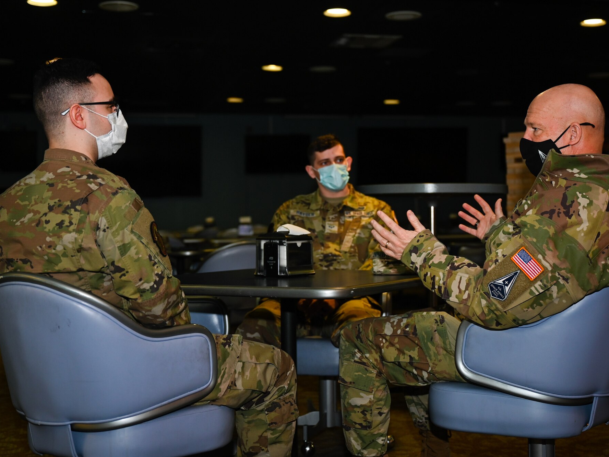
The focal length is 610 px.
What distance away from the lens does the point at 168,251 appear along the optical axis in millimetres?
4966

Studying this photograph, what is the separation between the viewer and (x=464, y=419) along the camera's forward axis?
5.05ft

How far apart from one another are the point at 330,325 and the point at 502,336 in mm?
1211

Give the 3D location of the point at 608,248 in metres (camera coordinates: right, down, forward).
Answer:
(0.75, 0.05, 1.48)

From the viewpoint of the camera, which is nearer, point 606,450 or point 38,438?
point 38,438

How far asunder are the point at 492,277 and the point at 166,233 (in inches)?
208

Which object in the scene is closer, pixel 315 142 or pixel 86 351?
pixel 86 351

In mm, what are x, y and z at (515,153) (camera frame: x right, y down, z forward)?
(1620, -572, 4610)

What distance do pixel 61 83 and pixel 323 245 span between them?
1.71 meters

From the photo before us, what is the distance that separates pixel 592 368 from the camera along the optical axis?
4.70 feet

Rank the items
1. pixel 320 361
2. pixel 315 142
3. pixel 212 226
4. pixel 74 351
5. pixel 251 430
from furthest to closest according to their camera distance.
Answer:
1. pixel 212 226
2. pixel 315 142
3. pixel 320 361
4. pixel 251 430
5. pixel 74 351

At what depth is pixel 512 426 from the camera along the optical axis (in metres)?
1.49

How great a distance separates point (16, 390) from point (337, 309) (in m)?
1.51

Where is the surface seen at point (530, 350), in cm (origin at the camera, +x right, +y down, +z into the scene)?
(54, 29, 144)

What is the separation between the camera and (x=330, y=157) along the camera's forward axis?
3099 millimetres

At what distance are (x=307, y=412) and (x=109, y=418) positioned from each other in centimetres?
187

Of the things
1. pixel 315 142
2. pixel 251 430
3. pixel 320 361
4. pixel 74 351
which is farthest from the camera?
pixel 315 142

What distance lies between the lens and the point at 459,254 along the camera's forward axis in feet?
17.3

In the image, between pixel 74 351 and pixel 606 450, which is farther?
pixel 606 450

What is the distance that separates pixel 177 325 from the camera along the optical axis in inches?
60.0

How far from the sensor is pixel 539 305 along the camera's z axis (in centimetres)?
144

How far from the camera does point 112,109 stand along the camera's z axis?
1760mm

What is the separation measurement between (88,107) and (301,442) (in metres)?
1.70
